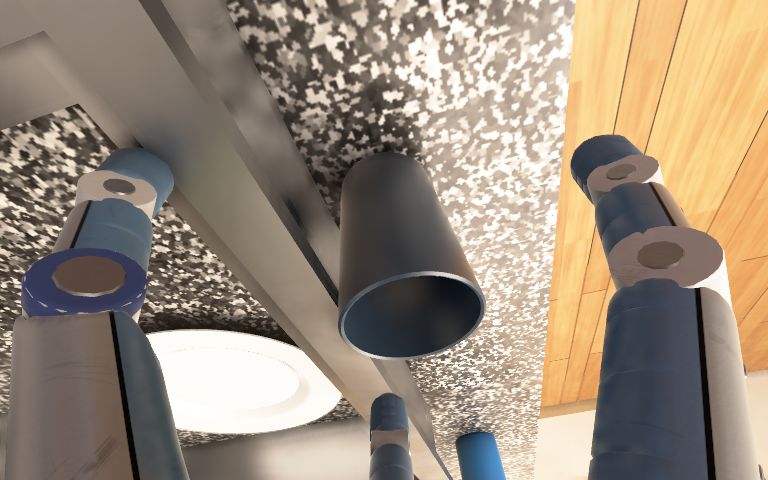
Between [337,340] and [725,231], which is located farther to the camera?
[725,231]

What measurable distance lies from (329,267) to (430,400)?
0.357 m

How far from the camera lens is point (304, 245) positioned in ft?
0.469

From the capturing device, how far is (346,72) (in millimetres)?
184

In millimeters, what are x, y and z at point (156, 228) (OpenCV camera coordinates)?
(-162, -8, 247)

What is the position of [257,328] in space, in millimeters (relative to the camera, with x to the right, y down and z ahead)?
(-124, 87, 340)

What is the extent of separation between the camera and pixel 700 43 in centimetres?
103.8

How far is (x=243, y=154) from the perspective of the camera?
0.364 ft

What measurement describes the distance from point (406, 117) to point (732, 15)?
138.1 cm

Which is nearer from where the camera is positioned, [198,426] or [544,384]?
[198,426]

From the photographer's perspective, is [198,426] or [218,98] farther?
[198,426]

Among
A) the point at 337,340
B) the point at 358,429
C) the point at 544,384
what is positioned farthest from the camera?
the point at 544,384

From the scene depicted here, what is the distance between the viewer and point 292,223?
13.6 centimetres

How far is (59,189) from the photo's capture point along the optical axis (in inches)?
8.69

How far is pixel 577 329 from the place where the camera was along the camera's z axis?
2.134 meters

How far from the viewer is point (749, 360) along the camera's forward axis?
260.3cm

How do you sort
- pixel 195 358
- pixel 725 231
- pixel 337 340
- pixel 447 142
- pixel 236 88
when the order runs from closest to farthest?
pixel 236 88
pixel 337 340
pixel 447 142
pixel 195 358
pixel 725 231

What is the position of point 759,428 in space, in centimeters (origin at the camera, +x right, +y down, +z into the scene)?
(271.4, 136.2, 251.3)

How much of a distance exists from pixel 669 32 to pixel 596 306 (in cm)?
142.4

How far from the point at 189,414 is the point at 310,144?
40.8 centimetres

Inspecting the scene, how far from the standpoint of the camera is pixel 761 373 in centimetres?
273.2

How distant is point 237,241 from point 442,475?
396 millimetres
